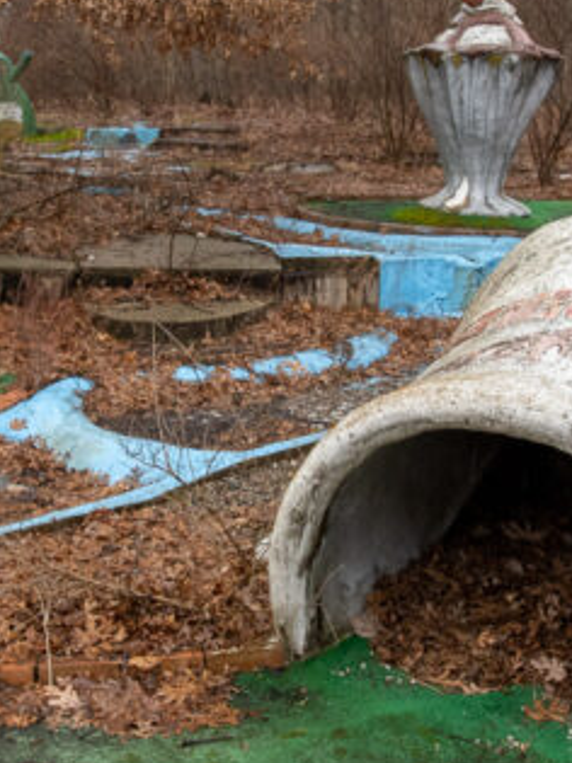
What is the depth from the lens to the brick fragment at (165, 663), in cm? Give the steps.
Edge pixels: (127, 665), (204, 657)
Real size parallel to the image plane ≈ 22.7 cm
Size in pixels = √((204 − 127)² + (665 − 657)²) = 77 px
Focal length ≈ 1140 px
Depth = focal length × real size ÷ size in pixels = 1140 × 22.7 ÷ 77 = 336.1 cm
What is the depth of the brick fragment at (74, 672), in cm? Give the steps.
Edge pixels: (37, 673), (122, 665)
Real size parallel to the image plane ≈ 25.1 cm
Size in pixels = √((122 − 37)² + (673 − 665)²) = 85 px
Depth = focal length × real size ÷ size in pixels = 1140 × 25.1 ÷ 85 = 336.6 cm
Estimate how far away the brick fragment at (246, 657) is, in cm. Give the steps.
Edge pixels: (207, 666), (287, 651)
Real size parallel to the image plane ≈ 24.2 cm
Size in pixels = √((287 − 207)² + (666 − 651)²) = 81 px
Depth = focal length × real size ÷ size in pixels = 1140 × 24.2 ÷ 81 = 340.6 cm
